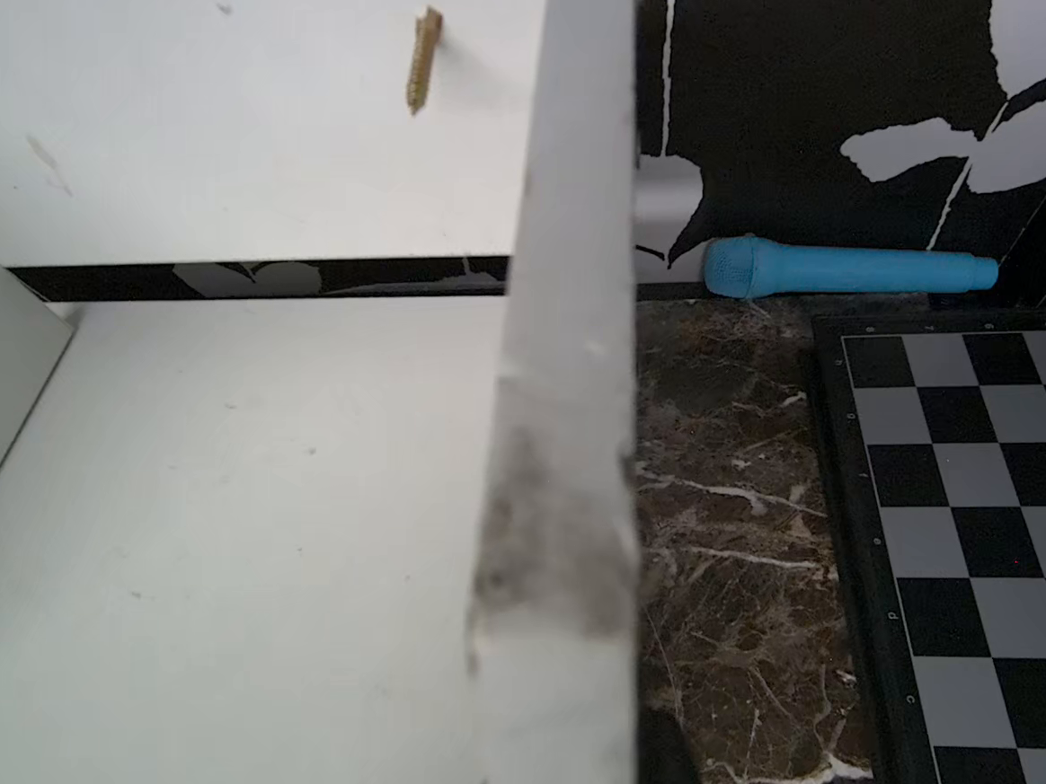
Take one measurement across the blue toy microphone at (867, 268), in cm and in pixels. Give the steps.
Physical size ≈ 23.3 cm
Edge pixels: (703, 268), (998, 268)
Size in the image = 998 − 703 = 295 px
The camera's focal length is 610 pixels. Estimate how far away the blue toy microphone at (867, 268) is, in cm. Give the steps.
Depth = focal length × physical size / size in the image = 610 × 23.3 / 295 = 48.2 cm
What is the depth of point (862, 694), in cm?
34.9
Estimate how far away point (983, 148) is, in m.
0.407
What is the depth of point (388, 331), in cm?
20.7
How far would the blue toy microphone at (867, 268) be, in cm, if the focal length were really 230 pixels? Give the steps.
Depth = focal length × physical size / size in the image = 230 × 23.3 / 295 = 18.2 cm
